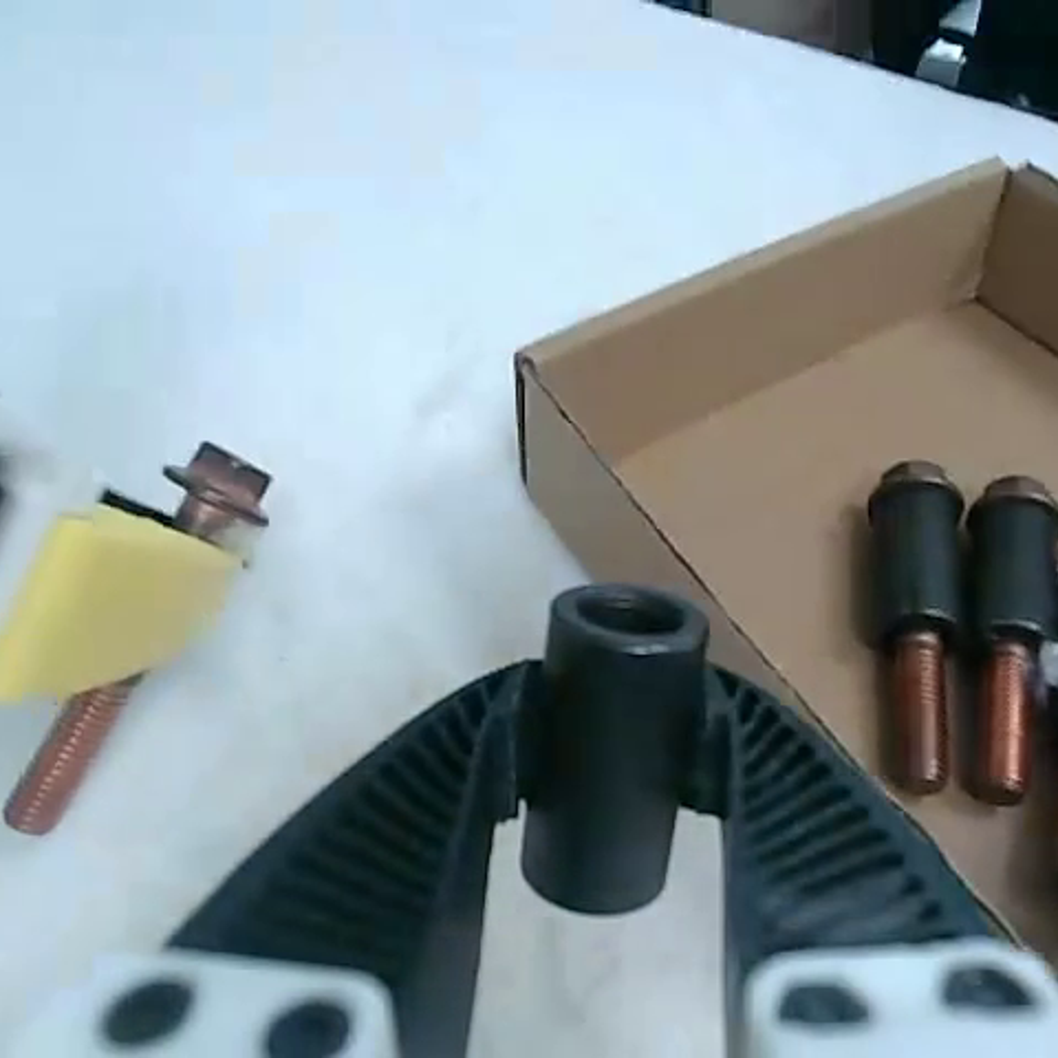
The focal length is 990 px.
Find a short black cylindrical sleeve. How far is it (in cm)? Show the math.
Pixel: (618, 770)
Opposite edges: (572, 908), (640, 589)
Apparent span = √((640 - 572)² + (908 - 589)²) = 326 px
True span ≈ 4.0 cm
Depth = focal length × true span / apparent span = 990 × 4.0 / 326 = 12.1 cm
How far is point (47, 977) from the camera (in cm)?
16.6
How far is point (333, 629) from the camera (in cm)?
21.0
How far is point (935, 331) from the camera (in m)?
0.273
